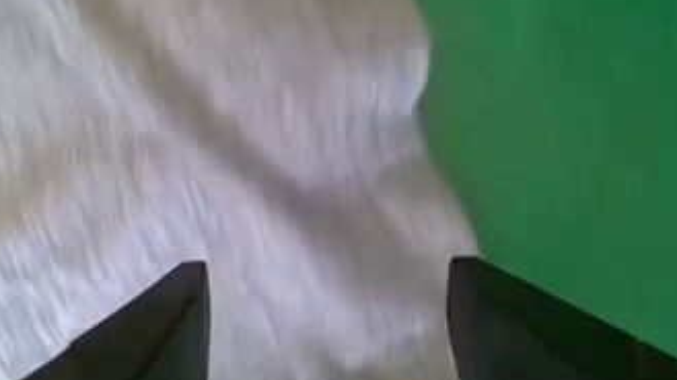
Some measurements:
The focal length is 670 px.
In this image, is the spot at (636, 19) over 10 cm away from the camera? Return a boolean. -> True
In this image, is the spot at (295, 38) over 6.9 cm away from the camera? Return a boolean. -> True
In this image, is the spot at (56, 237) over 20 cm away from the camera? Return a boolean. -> False
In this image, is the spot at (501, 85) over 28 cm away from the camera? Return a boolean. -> False
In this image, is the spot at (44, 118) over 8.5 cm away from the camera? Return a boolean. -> True
